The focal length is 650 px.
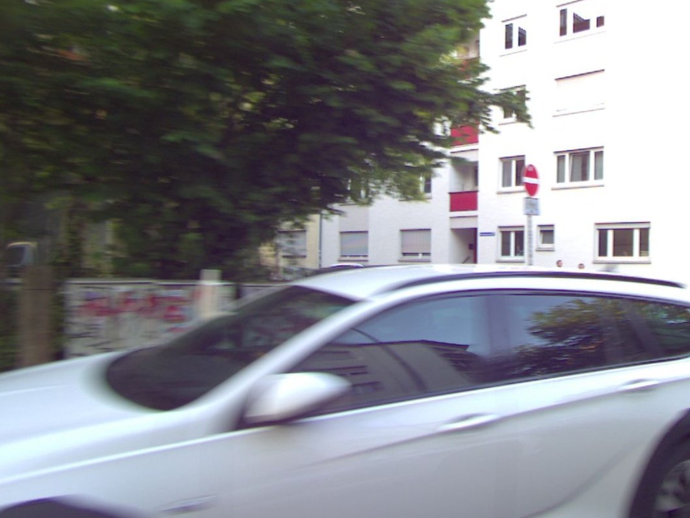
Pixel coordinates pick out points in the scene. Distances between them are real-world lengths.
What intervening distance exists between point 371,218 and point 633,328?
28669 millimetres

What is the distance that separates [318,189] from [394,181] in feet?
13.7

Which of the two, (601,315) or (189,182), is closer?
(601,315)

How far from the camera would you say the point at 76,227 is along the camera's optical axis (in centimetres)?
1197

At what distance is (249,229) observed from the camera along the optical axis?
24.2 feet

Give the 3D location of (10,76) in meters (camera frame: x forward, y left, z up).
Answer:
(6.13, 2.82, 1.50)

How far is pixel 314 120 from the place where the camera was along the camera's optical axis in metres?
7.49

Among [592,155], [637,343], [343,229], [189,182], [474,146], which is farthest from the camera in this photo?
[343,229]

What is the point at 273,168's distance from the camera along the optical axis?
759 cm

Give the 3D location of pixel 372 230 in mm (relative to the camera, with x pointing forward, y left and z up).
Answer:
(31776, -1387, 1330)

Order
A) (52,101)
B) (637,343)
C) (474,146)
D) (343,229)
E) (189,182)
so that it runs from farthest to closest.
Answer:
(343,229) > (474,146) > (189,182) > (52,101) > (637,343)

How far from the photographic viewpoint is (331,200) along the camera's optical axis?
28.0 ft

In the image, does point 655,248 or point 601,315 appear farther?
point 655,248

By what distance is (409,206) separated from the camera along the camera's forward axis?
29.9 meters

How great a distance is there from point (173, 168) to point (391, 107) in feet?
7.82

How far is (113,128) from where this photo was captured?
6.84 meters

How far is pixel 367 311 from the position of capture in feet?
8.42

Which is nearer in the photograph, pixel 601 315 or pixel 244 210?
pixel 601 315

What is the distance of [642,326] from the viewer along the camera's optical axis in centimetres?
314

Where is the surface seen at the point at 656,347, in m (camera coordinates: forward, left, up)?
(3.07, -1.58, -0.43)

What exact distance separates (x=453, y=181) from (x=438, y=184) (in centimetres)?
74

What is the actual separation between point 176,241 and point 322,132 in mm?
1866

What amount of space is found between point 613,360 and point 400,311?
111 centimetres
